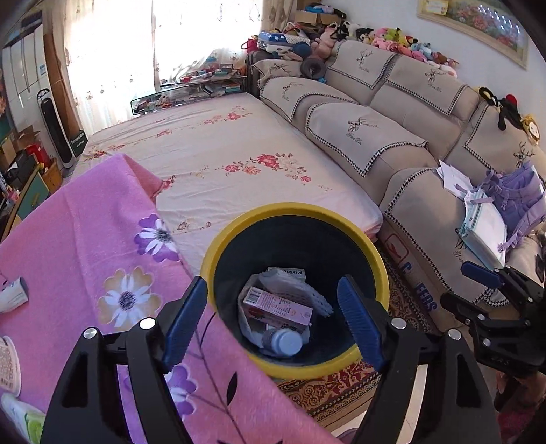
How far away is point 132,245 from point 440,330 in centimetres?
121.2

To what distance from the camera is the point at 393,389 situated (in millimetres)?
39

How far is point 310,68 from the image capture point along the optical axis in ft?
5.329

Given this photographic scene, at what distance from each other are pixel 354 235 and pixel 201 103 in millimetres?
2073

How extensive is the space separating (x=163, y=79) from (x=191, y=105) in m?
0.729

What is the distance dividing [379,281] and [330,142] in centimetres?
105.7

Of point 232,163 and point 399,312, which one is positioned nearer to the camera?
point 399,312

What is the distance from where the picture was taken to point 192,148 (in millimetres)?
1246

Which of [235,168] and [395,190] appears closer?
[395,190]

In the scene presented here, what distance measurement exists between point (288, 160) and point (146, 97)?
1818 mm

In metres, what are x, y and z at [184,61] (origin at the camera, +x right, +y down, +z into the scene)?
(-1.013, -1.864, 1.815)

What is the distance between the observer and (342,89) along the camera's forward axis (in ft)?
5.060

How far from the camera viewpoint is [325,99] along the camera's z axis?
1.262 metres

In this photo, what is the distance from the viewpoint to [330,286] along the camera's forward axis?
0.353 meters

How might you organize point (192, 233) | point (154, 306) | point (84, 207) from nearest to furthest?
point (154, 306)
point (84, 207)
point (192, 233)

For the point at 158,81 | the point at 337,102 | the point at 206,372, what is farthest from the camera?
the point at 158,81

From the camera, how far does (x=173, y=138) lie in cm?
134.3

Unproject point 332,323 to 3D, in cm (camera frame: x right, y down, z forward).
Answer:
(10.2, 17.3, 33.1)

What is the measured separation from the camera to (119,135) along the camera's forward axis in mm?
1435

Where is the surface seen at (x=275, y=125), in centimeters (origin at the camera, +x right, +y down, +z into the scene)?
(2.0, -72.8, 150.6)

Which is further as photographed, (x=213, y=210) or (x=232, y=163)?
(x=232, y=163)

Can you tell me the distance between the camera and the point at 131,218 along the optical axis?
0.710 feet

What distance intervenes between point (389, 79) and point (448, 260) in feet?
4.397
